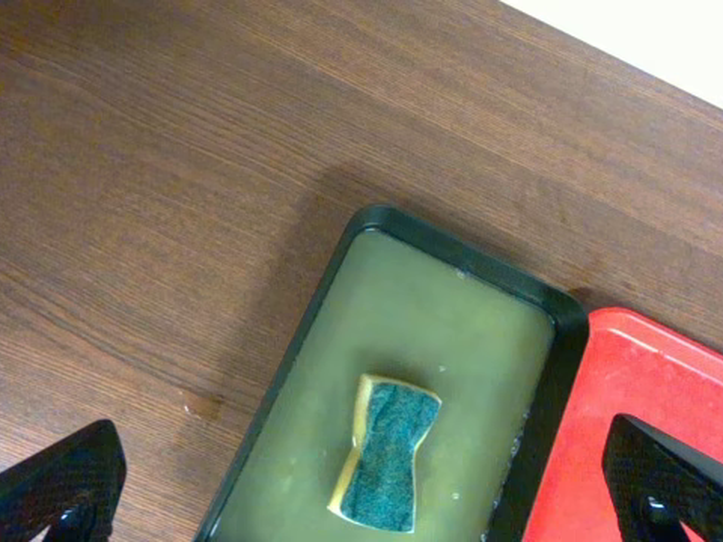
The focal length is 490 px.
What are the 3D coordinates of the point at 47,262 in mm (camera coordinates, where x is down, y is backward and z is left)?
(-6, -339, 218)

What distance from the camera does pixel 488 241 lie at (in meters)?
0.393

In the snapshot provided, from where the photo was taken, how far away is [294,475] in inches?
13.02

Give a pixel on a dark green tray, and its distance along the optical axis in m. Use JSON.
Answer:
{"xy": [294, 347], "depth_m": 0.333}

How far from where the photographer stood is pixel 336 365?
13.79 inches

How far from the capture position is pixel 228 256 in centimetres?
35.9

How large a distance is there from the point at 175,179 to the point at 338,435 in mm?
222

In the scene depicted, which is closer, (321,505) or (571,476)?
(321,505)

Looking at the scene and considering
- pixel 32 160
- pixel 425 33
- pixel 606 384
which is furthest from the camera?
pixel 425 33

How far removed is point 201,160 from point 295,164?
71 millimetres

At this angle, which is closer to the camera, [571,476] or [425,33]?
[571,476]

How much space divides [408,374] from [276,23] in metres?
0.305

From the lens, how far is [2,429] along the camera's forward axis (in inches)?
12.34

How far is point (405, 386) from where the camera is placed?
0.331m

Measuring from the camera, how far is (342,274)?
0.365 meters

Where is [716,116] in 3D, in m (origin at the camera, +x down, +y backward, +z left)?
(-0.146, -0.456, -0.336)

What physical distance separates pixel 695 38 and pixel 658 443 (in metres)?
0.456

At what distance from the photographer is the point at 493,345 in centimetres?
37.0
